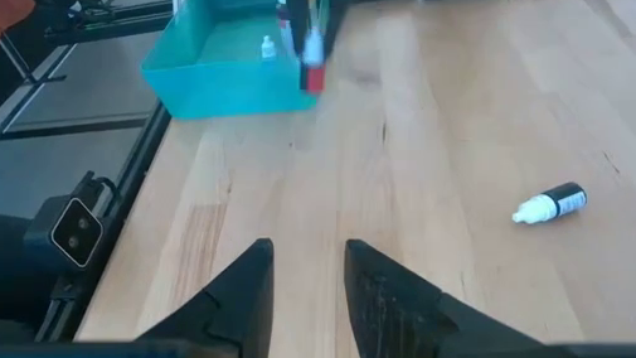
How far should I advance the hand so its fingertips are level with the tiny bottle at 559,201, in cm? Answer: Something like 16 centimeters.
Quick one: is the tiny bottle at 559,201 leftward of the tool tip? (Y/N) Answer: N
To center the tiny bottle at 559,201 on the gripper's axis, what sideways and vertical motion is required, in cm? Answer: Move the gripper 18 centimeters to the right and 5 centimeters down.
